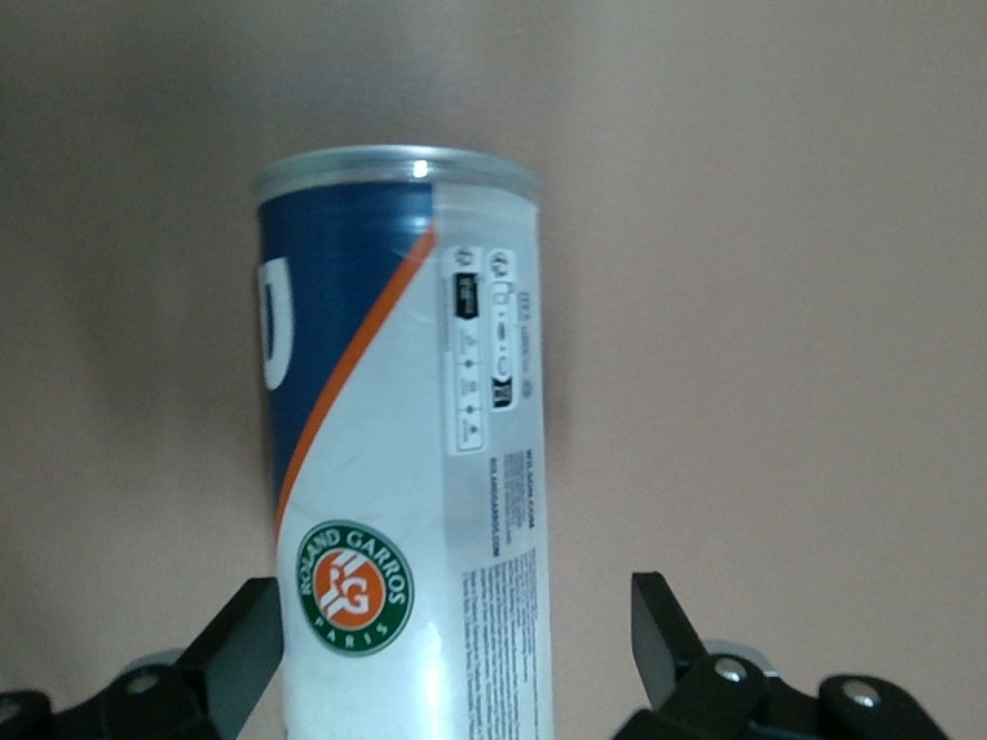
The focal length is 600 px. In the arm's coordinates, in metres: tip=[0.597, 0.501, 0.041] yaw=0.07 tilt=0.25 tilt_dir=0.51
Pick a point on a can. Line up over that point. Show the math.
Can: at (403, 301)
Where the gripper would land: (457, 589)
Offset right in the picture ≈ -0.016 m
Offset up in the picture ≈ 0.076 m
Picture right, in the arm's axes = (cos(yaw), sin(yaw)) = (cos(0.07), sin(0.07)) = (0.998, 0.070)
Picture up, in the arm's axes = (-sin(yaw), cos(yaw)) = (-0.070, 0.998)
Move = offset right × picture right + offset up × picture up = -0.016 × (0.998, 0.070) + 0.076 × (-0.070, 0.998) = (-0.021, 0.075) m
Target = tip + move = (0.597, 0.501) + (-0.021, 0.075) = (0.576, 0.576) m
Distance to move = √((-0.021)² + 0.075²) = 0.078 m
Lined up already (within 0.02 m)? 0.078 ≥ 0.02, so no
